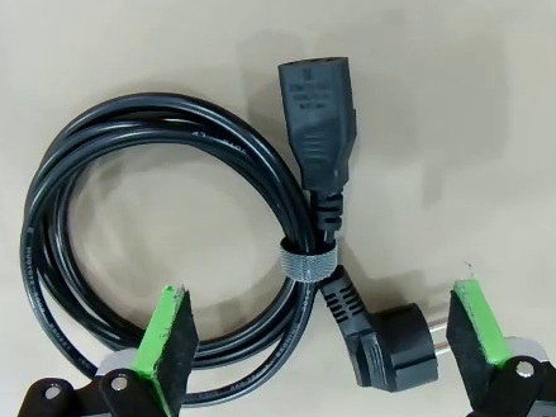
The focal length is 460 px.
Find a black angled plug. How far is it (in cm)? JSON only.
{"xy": [393, 350], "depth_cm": 17.5}
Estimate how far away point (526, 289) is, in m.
0.214
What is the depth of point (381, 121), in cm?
17.6
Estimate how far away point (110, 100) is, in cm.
15.0
